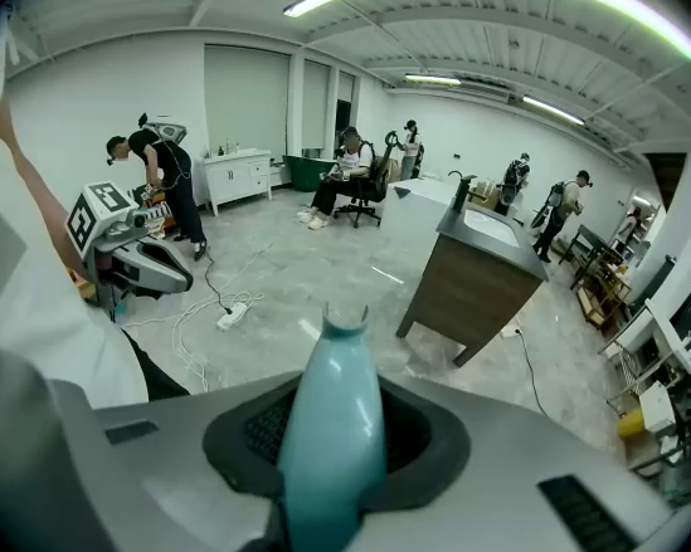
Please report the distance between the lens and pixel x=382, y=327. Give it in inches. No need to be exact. Around 47 in.
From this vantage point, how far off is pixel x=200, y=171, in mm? 2153 mm.
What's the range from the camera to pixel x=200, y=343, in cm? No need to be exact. It's roughly 94 cm from the lens.
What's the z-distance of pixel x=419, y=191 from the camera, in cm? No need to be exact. 182 cm, roughly.
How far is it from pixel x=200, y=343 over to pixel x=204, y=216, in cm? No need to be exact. Estimated: 213 cm.
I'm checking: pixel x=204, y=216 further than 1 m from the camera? Yes.
